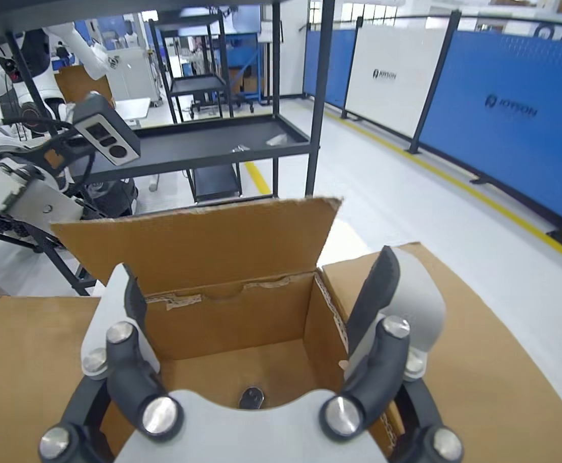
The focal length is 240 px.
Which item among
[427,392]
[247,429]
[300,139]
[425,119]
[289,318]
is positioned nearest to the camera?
[247,429]

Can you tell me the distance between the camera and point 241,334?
0.331m

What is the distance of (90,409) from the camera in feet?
0.205

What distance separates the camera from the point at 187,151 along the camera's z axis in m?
0.593

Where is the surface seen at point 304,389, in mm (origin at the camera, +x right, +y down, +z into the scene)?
(30, 210, 317)

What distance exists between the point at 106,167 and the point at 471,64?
2.468 meters

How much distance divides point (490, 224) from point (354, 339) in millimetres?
2076

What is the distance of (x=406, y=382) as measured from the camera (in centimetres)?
7.9

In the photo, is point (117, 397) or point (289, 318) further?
point (289, 318)

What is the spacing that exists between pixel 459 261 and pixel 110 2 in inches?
68.51

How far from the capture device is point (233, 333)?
1.067 feet

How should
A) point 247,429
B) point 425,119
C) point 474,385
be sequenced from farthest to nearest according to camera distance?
point 425,119 → point 474,385 → point 247,429

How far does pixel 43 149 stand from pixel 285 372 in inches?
15.13

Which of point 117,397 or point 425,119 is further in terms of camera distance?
point 425,119

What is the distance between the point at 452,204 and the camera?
1813 millimetres

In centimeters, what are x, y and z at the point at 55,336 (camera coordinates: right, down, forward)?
(-20.6, 9.7, 19.9)

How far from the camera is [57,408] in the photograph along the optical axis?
161 mm

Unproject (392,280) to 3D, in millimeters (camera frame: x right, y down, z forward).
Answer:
(39, 18, 87)

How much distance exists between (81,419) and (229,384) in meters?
0.303

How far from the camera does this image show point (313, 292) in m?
0.298

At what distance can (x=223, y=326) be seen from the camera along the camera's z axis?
0.310m

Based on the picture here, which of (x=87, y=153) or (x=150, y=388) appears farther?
(x=87, y=153)

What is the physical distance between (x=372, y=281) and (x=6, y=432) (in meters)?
0.263
